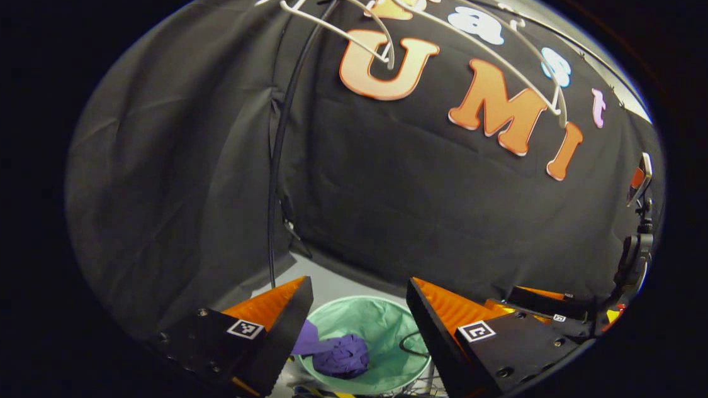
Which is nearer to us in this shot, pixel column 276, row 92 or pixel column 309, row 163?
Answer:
pixel column 276, row 92
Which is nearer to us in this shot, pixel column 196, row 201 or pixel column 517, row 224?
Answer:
pixel column 196, row 201
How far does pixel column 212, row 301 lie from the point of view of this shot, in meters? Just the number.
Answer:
0.62
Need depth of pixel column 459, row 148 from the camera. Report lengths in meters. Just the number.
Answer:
0.57
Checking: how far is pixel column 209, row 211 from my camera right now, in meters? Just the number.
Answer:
0.56
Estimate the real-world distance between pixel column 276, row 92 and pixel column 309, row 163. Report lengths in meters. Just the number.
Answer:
0.36
